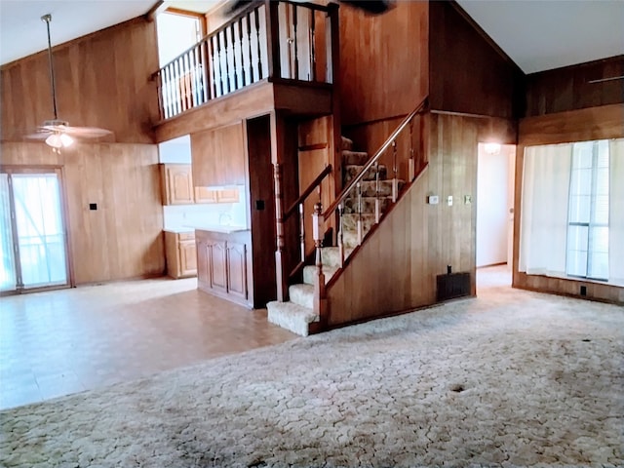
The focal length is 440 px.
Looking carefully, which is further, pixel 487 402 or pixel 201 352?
pixel 201 352

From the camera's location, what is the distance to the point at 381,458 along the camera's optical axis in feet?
7.85

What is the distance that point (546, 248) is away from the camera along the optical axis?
590 centimetres

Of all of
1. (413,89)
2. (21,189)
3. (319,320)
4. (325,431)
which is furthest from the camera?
(21,189)

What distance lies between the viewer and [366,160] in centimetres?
591

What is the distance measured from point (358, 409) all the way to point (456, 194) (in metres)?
3.52

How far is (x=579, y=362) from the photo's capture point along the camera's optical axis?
11.9 ft

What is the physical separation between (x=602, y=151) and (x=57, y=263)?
7940mm

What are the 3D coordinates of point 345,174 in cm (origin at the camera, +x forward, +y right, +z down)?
(550, 42, -75)

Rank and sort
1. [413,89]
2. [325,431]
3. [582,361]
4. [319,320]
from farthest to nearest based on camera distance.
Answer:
[413,89]
[319,320]
[582,361]
[325,431]

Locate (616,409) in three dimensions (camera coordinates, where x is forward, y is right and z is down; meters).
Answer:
(2.87, 1.98, 1.14)

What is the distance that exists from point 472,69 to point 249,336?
4.22m

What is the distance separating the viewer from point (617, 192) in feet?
16.9

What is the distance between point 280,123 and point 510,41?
313cm

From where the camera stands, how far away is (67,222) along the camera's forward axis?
7.12 metres

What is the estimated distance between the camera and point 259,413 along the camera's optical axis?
9.49ft

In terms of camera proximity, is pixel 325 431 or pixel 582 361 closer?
pixel 325 431

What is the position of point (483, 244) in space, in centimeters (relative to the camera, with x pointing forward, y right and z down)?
(816, 316, 19)

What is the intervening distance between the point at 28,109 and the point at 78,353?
14.8 ft

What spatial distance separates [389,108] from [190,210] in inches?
173

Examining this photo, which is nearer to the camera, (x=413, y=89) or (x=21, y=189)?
(x=413, y=89)

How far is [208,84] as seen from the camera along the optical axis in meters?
6.04

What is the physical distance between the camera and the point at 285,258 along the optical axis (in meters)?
5.03
